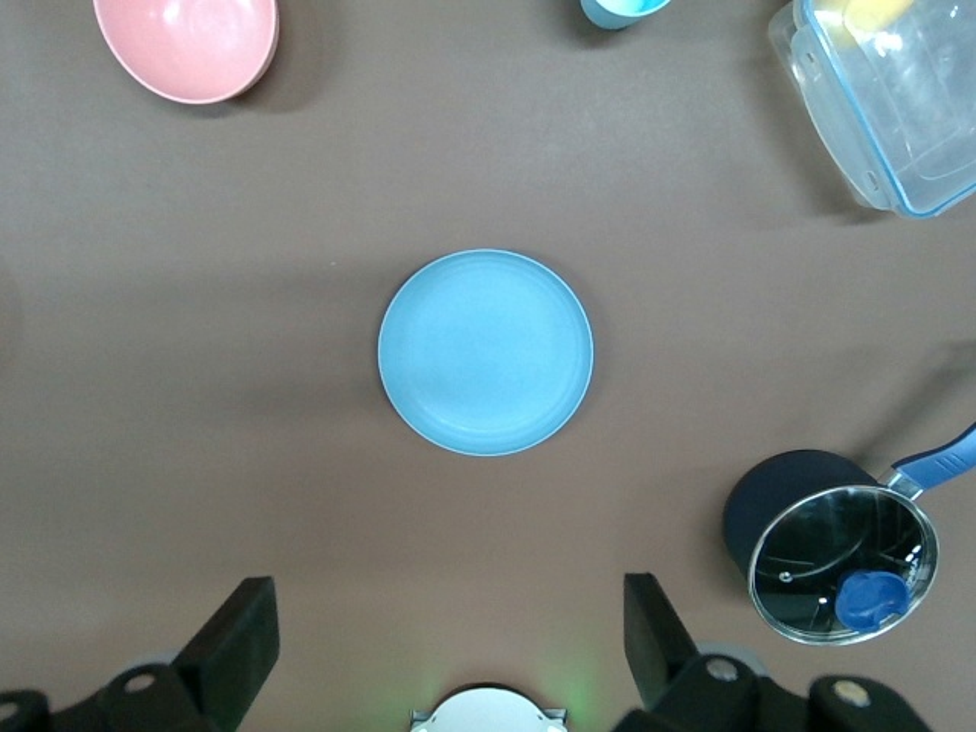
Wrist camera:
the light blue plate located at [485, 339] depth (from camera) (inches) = 22
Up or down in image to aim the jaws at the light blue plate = up
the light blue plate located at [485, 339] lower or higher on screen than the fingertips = higher
